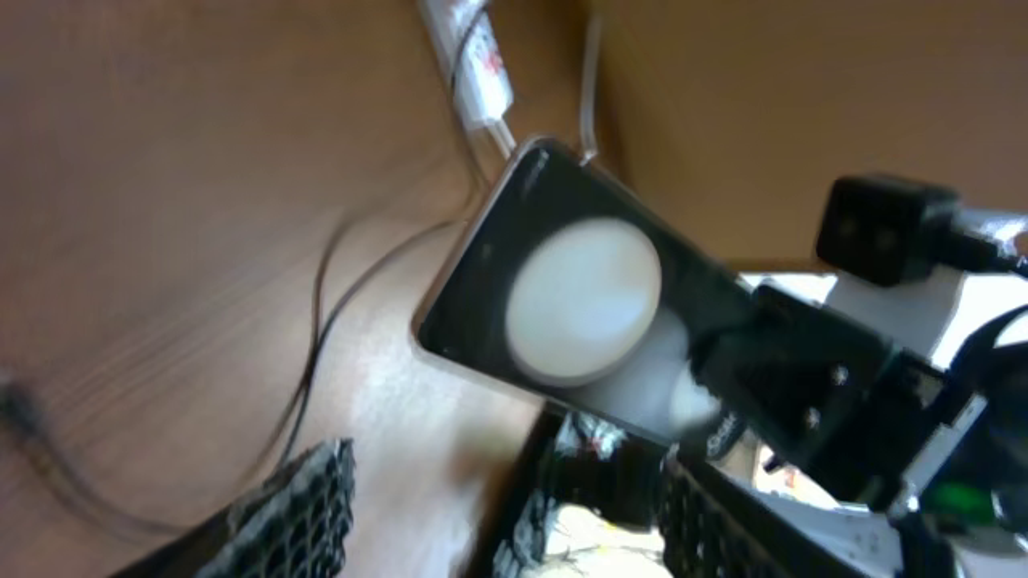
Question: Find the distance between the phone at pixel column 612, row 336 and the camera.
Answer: 17.8 cm

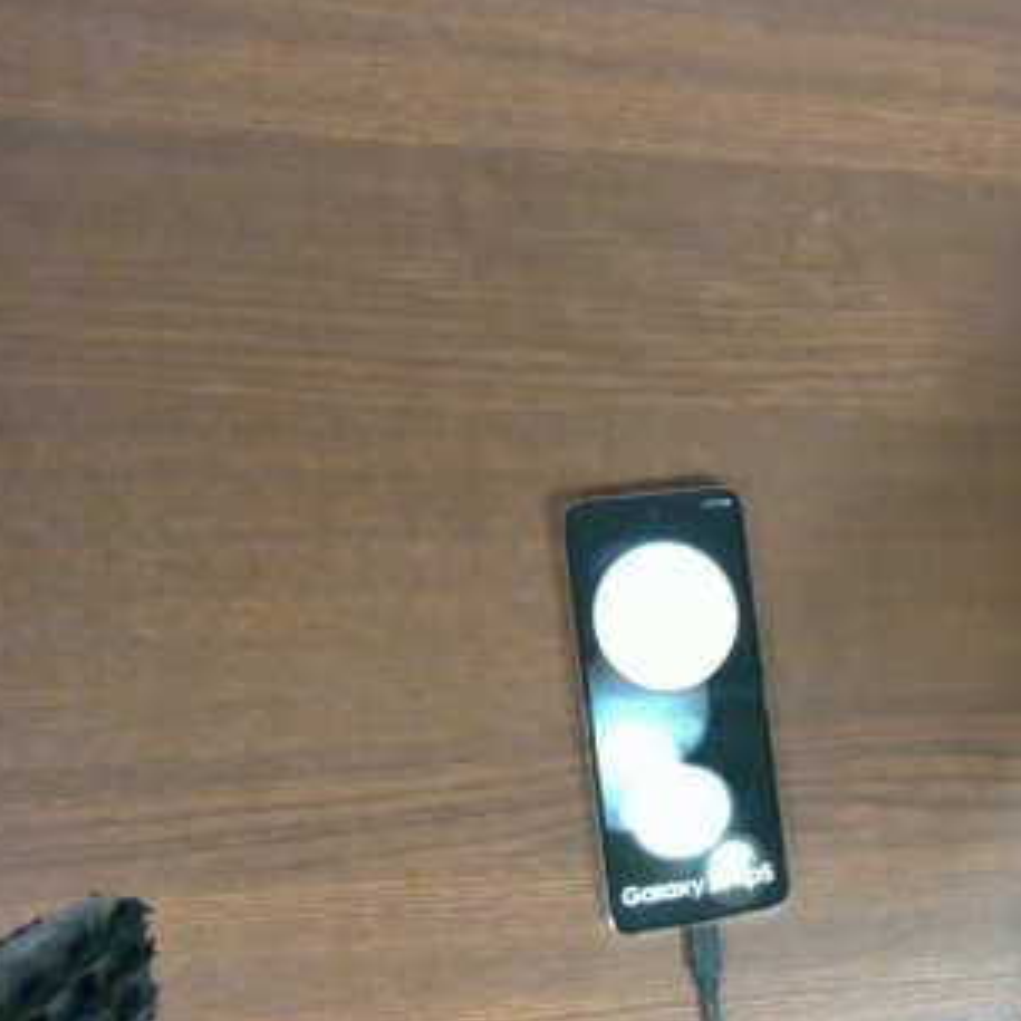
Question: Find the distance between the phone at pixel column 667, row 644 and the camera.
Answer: 41.9 cm

